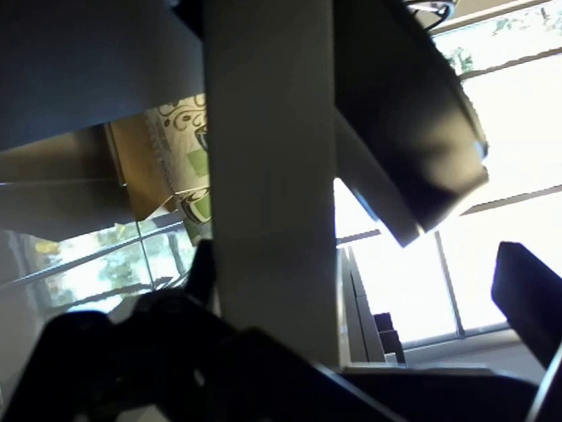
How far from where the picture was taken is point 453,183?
0.483 ft

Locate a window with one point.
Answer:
[544,131]

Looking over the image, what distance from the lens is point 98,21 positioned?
0.12 m

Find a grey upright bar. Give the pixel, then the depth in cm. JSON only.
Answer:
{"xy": [270, 159], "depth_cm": 12.7}

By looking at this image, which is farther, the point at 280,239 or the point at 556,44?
the point at 556,44

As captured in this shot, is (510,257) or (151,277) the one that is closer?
(510,257)

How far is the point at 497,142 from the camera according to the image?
292.8 cm

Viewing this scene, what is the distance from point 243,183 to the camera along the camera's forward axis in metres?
0.13

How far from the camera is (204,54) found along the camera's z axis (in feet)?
0.41

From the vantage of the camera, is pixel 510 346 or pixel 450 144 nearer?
pixel 450 144

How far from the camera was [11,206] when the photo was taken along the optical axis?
1.673 ft

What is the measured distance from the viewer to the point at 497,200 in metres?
2.94

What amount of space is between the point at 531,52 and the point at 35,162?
2950mm

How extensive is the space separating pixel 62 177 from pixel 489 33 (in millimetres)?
2856

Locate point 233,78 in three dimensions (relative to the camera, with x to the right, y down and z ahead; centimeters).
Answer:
(-1.2, -3.4, 12.5)

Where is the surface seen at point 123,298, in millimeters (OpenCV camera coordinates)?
(-232, 129, 727)

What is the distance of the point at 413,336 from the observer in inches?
121.43

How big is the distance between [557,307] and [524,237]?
312.1 cm

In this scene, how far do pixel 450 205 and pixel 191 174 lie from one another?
36.4 centimetres
